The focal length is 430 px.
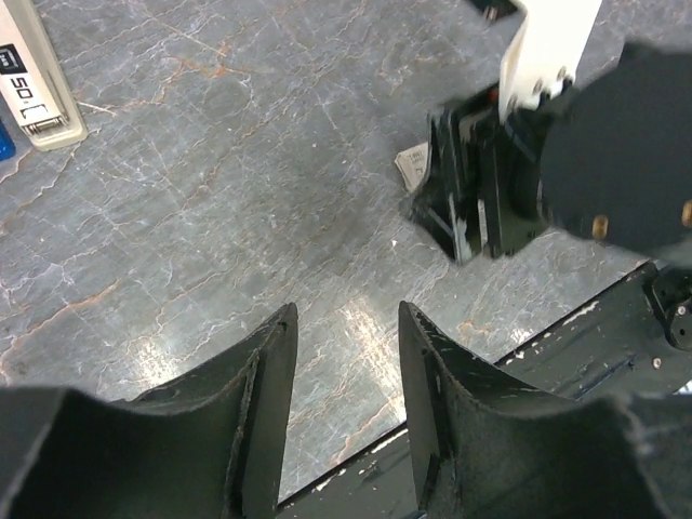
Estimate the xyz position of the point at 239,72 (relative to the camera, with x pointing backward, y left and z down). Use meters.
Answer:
(-0.315, 0.085, -0.141)

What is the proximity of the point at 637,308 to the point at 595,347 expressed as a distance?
6.1cm

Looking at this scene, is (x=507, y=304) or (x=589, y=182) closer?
(x=589, y=182)

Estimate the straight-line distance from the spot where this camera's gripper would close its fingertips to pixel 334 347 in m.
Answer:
0.168

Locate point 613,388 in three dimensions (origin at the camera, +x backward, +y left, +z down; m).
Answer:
(-0.368, -0.229, 0.112)

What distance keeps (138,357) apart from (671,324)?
44.6 cm

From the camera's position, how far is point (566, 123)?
0.436ft

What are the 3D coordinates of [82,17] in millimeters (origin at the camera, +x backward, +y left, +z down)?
(-290, 187, -168)

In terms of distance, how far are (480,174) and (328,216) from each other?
0.419ft

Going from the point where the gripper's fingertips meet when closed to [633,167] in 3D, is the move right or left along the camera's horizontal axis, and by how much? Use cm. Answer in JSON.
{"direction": "right", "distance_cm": 7.9}

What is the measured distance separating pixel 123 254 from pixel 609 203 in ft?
0.910

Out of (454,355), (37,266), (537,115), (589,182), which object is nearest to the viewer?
(454,355)

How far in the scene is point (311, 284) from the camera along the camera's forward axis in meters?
0.312

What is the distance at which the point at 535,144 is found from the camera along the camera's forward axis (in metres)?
0.200

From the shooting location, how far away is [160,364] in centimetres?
27.9

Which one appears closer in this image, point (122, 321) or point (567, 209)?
point (567, 209)

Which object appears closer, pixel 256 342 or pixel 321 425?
pixel 256 342

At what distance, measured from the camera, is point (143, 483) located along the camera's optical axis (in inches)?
1.81

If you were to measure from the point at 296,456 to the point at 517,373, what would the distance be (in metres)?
0.188

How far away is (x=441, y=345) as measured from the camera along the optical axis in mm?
106

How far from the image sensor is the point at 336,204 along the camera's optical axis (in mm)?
324

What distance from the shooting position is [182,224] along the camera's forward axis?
0.960 feet

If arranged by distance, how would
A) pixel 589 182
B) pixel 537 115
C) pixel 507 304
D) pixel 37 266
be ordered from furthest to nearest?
pixel 507 304
pixel 37 266
pixel 537 115
pixel 589 182

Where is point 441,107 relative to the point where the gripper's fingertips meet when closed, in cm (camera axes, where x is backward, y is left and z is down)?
(-6.2, -4.7, -9.6)

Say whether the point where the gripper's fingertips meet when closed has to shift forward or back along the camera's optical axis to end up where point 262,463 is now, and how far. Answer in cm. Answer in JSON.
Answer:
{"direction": "back", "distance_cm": 6.0}

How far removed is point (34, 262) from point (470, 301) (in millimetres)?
311

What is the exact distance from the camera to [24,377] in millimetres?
258
